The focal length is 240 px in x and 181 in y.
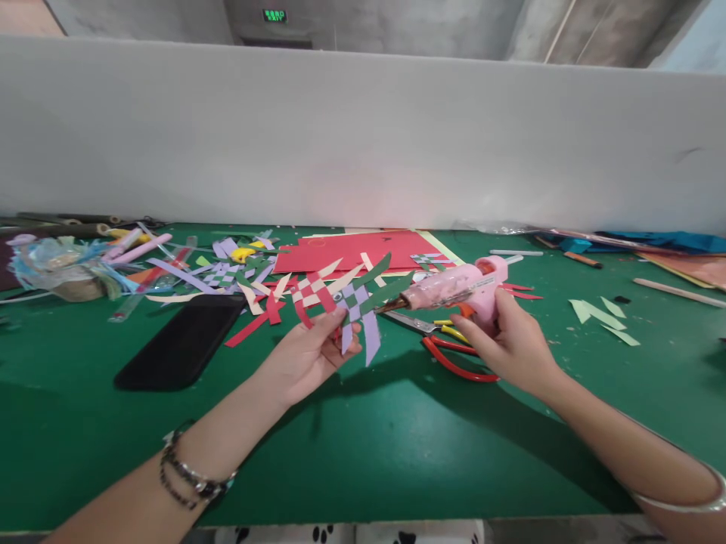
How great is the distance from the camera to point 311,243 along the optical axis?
0.550 m

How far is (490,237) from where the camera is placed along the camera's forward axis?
61.8cm

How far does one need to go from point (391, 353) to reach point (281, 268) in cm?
27.8

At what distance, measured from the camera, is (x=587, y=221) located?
611 mm

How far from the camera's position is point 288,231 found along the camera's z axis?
0.596m

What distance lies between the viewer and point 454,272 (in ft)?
0.620

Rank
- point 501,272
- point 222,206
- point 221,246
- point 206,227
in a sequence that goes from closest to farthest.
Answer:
point 501,272, point 221,246, point 206,227, point 222,206

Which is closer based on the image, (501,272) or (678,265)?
(501,272)

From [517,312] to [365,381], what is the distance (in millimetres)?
183

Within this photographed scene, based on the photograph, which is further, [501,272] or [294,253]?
[294,253]

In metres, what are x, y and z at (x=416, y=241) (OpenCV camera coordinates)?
(0.130, -0.098, 0.576)

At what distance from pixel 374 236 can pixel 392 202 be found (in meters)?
0.133

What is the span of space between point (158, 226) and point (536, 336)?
31.00 inches

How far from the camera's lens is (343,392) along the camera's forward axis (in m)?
0.254

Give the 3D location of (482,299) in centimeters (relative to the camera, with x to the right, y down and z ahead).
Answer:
(10.2, 3.0, 20.2)

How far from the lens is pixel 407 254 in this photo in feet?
1.682

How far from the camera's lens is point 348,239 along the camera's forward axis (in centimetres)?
57.9

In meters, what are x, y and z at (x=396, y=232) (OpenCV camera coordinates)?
(0.088, -0.135, 0.617)

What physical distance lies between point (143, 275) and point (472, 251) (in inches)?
25.33

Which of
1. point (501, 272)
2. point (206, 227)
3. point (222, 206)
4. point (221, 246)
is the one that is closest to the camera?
point (501, 272)

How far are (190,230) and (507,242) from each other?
77.5 centimetres

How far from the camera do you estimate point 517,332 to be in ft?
0.635
